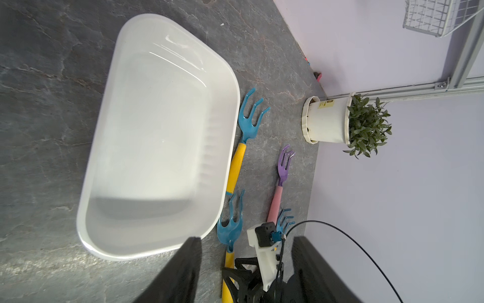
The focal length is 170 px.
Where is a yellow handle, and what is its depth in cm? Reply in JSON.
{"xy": [236, 164], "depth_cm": 34.1}
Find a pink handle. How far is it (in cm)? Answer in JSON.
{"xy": [278, 194], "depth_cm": 47.0}
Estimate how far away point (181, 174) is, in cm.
27.4
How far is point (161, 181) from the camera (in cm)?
25.1
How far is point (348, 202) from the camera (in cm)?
64.8
